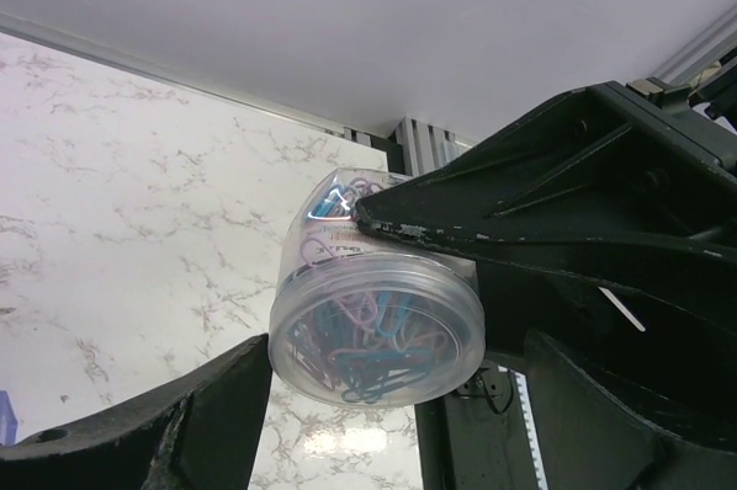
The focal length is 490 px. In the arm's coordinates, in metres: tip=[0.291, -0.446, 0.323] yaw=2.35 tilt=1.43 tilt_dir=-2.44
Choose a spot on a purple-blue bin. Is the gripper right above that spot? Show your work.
Purple-blue bin: at (9, 422)
Where the gripper would land: (396, 342)
Gap right in the picture ~ -0.144 m
Gap up in the picture ~ 0.018 m, after correcting for the viewing angle (in raw pixels, the point is below the landing spot)
Picture right, in the arm's axes = (cos(yaw), sin(yaw)) = (cos(2.35), sin(2.35)) = (-0.703, 0.711)
Picture up, in the arm's axes = (-sin(yaw), cos(yaw)) = (-0.711, -0.703)
Move = gap right * picture right + gap up * picture up = -0.144 * (-0.703, 0.711) + 0.018 * (-0.711, -0.703) = (0.088, -0.115) m
Goal = tip + move = (0.291, -0.446) + (0.088, -0.115) = (0.379, -0.561) m
Length of the move = sqrt(0.088**2 + (-0.115)**2) = 0.145 m
Lined up (within 0.02 m)? 0.145 >= 0.02, so no
